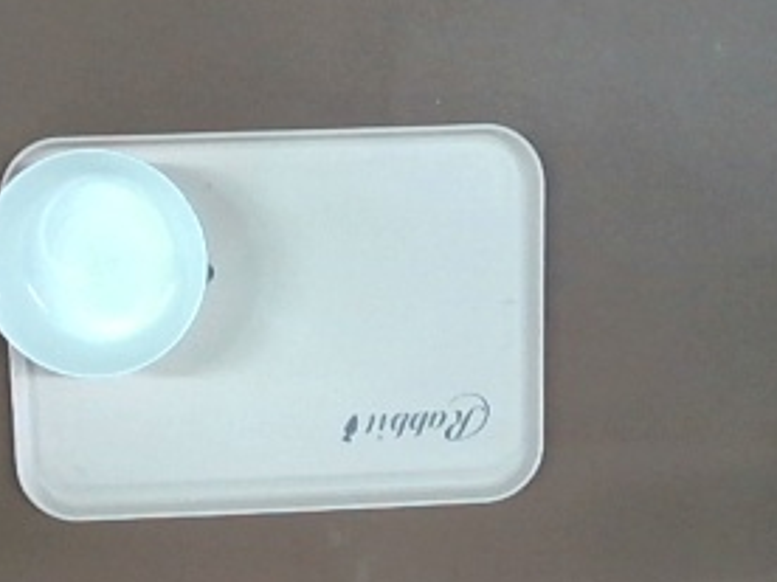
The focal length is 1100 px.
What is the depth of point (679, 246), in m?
0.634
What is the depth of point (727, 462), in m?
0.652
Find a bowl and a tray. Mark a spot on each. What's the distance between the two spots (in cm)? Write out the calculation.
Bowl: at (85, 265), depth ≈ 60.3 cm
Tray: at (392, 316), depth ≈ 63.0 cm
Difference in the image plane ≈ 17.5 cm
Depth difference = 63.0 - 60.3 = 2.7 cm
Total distance = √(difference in the image plane² + depth difference²) = √(17.5² + 2.7²) = 17.7 cm
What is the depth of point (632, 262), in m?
0.633
